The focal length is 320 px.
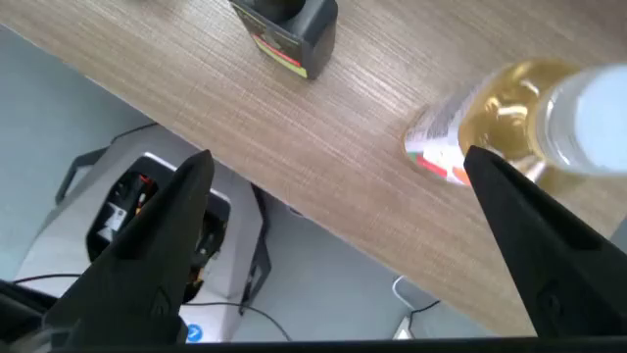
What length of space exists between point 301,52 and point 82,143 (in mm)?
1113

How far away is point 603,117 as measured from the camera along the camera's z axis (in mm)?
111

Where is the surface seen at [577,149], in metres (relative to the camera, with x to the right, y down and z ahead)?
(0.095, -0.008, 0.115)

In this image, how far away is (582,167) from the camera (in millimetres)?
117

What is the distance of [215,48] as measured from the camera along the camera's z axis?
288mm

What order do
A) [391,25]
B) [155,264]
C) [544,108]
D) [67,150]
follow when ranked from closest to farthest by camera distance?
[155,264]
[544,108]
[391,25]
[67,150]

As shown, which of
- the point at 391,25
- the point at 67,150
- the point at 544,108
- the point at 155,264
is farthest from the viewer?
the point at 67,150

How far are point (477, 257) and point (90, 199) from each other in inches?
35.56

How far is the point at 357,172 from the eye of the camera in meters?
0.30

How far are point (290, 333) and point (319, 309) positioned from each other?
0.428 feet

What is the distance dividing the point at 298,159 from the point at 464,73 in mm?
170

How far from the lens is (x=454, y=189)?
300 millimetres

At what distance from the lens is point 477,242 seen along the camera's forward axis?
30.3 cm

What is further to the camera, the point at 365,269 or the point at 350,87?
the point at 365,269

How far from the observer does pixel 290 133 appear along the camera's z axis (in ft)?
0.97

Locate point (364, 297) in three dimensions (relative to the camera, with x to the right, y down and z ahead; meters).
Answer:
(0.173, 0.414, 1.059)

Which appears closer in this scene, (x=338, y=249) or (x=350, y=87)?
(x=350, y=87)

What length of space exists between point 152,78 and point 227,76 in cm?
6.9

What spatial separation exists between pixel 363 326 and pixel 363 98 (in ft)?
3.19

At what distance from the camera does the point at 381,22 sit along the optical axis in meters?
0.29

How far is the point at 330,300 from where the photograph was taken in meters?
1.06

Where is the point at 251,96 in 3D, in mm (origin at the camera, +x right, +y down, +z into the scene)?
(-56, -69, 292)

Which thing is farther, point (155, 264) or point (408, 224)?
point (408, 224)
